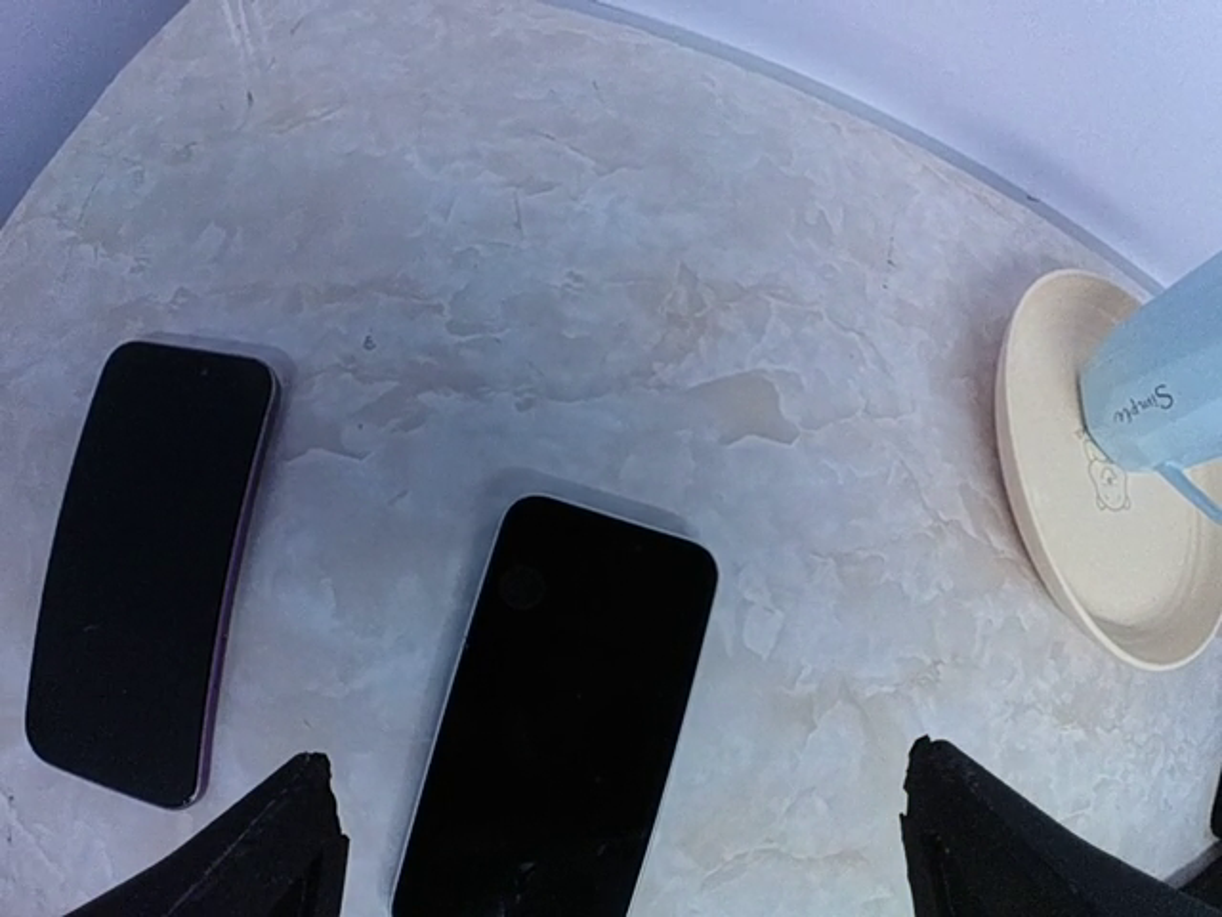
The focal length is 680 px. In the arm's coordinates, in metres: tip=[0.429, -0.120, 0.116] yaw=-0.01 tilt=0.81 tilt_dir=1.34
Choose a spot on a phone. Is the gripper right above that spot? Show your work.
Phone: at (564, 698)
Going straight down, the gripper lands at: (546, 742)
Offset right in the picture ≈ 0.005 m
Offset up in the picture ≈ 0.013 m
Picture right, in the arm's axes = (cos(yaw), sin(yaw)) = (cos(-0.01), sin(-0.01)) = (1.000, -0.010)
Picture up, in the arm's axes = (-sin(yaw), cos(yaw)) = (0.010, 1.000)
Move = offset right · picture right + offset up · picture up = 0.005 · (1.000, -0.010) + 0.013 · (0.010, 1.000) = (0.005, 0.013) m
Target = tip + move = (0.429, -0.120) + (0.005, 0.013) = (0.434, -0.107) m
Distance to move = √(0.005² + 0.013²) = 0.014 m
Lined up (within 0.02 m)? 0.014 < 0.02, so yes
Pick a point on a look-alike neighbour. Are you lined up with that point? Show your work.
Look-alike neighbour: at (144, 562)
Going straight down, the gripper lands at: (546, 742)
Offset right in the picture ≈ -0.128 m
Offset up in the picture ≈ 0.047 m
Picture right, in the arm's axes = (cos(yaw), sin(yaw)) = (cos(-0.01), sin(-0.01)) = (1.000, -0.010)
Picture up, in the arm's axes = (-sin(yaw), cos(yaw)) = (0.010, 1.000)
Move = offset right · picture right + offset up · picture up = -0.128 · (1.000, -0.010) + 0.047 · (0.010, 1.000) = (-0.128, 0.048) m
Target = tip + move = (0.429, -0.120) + (-0.128, 0.048) = (0.301, -0.072) m
Distance to move = √((-0.128)² + 0.048²) = 0.137 m
Lined up (within 0.02 m)? 0.137 ≥ 0.02, so no
